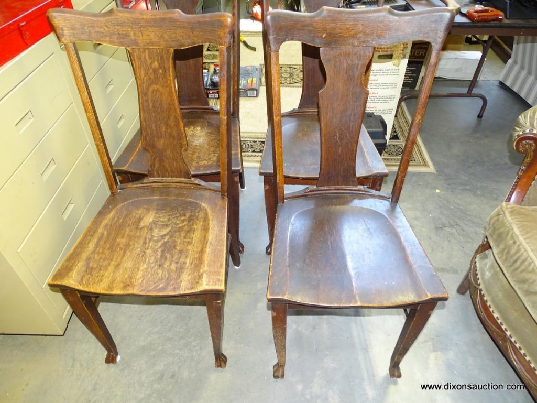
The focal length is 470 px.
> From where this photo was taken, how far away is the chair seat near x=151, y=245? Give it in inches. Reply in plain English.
The chair seat near x=151, y=245 sits 49.0 in from the camera.
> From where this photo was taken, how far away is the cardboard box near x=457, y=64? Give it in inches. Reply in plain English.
The cardboard box near x=457, y=64 sits 102.1 in from the camera.
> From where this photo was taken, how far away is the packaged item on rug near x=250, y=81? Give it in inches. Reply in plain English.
The packaged item on rug near x=250, y=81 sits 99.6 in from the camera.
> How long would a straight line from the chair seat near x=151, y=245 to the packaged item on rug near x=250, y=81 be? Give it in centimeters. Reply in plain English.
Taking depth into account, the chair seat near x=151, y=245 and the packaged item on rug near x=250, y=81 are 150.5 cm apart.
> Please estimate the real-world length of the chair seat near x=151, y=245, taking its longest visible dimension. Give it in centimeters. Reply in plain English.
Based on the photo, the length of the chair seat near x=151, y=245 is estimated at 47.4 cm.
